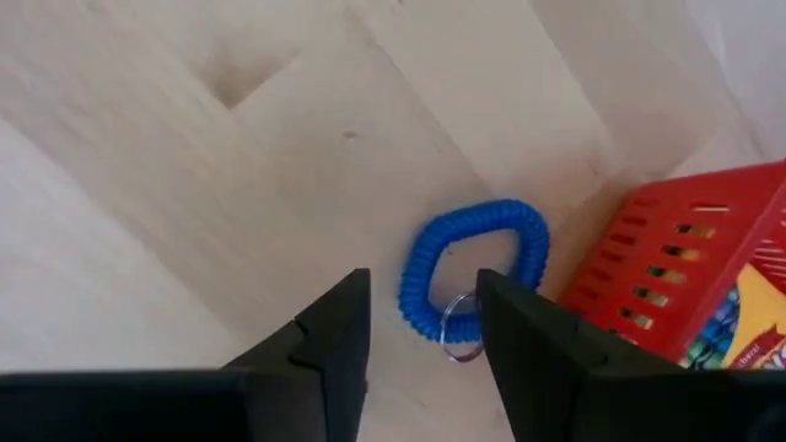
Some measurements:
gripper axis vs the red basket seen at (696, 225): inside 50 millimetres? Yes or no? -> No
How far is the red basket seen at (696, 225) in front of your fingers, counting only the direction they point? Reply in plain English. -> 5 millimetres more.
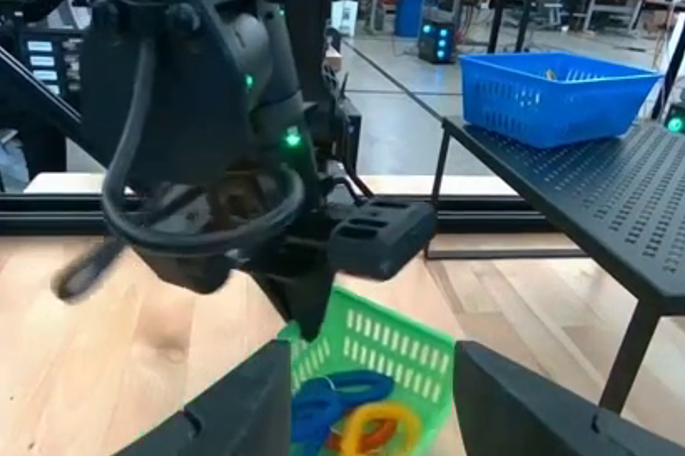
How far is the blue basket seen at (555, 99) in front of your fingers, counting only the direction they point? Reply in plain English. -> 349 millimetres more.
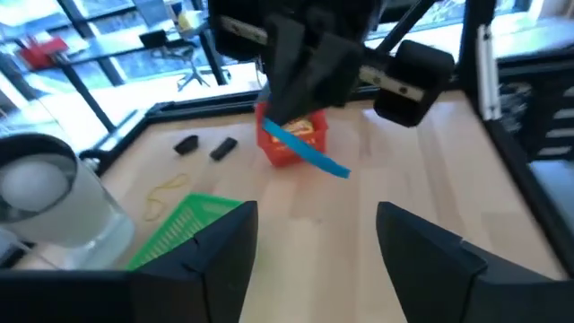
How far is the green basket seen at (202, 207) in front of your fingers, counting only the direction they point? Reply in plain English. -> 259 millimetres more.
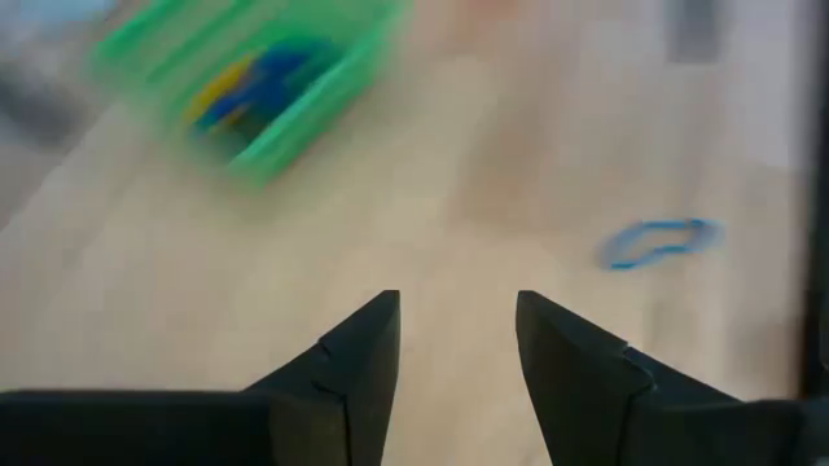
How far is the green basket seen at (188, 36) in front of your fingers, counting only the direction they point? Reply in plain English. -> 191 millimetres more.
